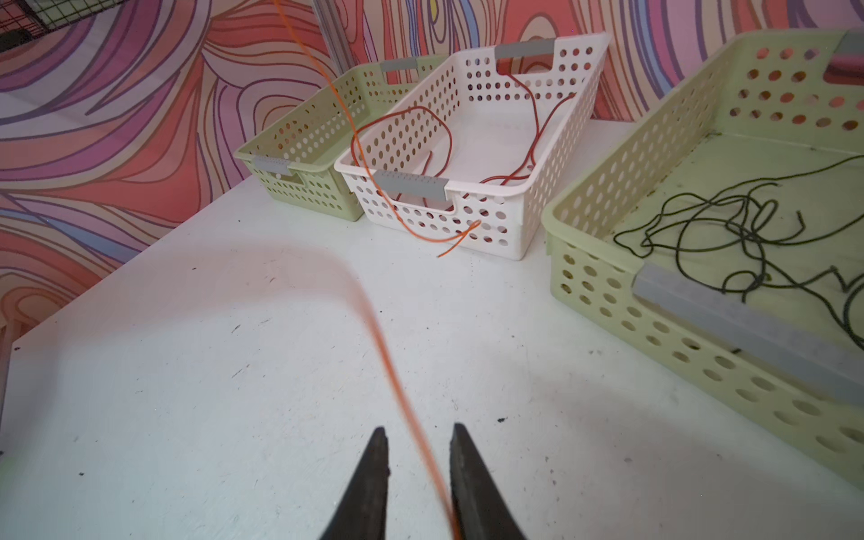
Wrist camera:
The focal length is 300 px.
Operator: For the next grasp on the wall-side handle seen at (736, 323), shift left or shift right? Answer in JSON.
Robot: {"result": "right"}
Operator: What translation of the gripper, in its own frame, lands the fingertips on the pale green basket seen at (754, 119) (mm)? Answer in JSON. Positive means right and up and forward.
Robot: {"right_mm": 330, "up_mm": 77, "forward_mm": 255}
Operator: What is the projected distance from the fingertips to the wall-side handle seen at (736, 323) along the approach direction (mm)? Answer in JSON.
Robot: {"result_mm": 40}
